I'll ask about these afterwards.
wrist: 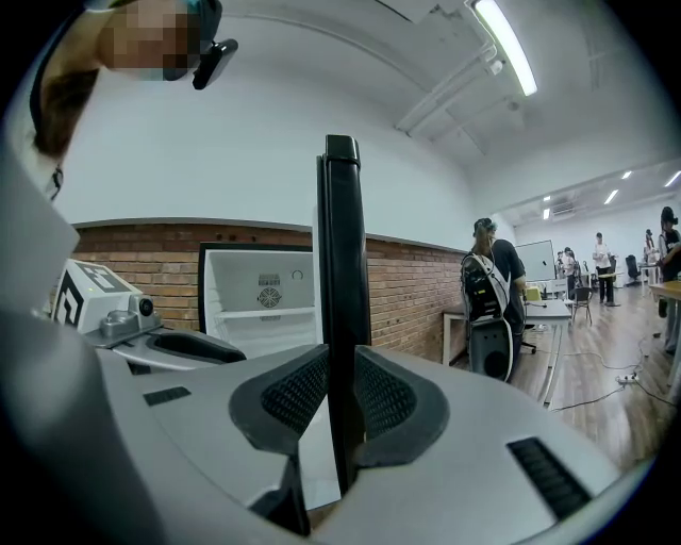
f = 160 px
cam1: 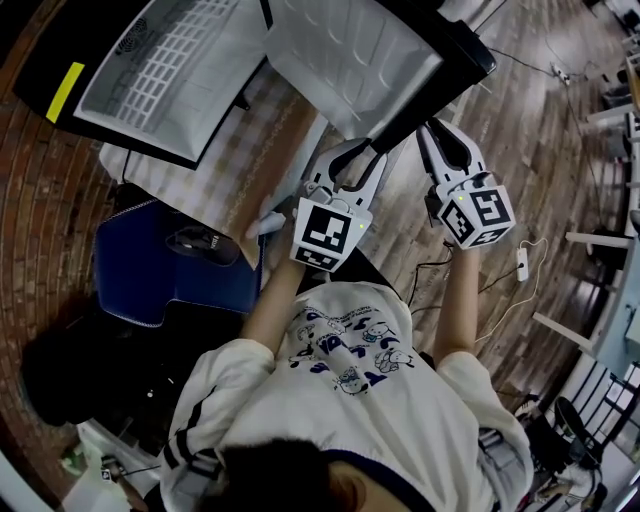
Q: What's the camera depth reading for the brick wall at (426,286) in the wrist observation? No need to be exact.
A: 143 centimeters
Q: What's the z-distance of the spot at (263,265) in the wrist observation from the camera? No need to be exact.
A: 61 centimeters
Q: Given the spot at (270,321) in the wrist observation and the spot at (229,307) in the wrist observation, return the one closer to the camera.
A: The spot at (229,307) in the wrist observation
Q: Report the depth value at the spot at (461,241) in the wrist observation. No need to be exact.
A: 172 centimeters
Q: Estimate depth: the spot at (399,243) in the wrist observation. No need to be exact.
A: 134 centimeters
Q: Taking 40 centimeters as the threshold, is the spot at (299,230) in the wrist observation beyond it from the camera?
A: Yes
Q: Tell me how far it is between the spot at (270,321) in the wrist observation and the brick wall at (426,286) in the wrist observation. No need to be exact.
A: 136 centimeters
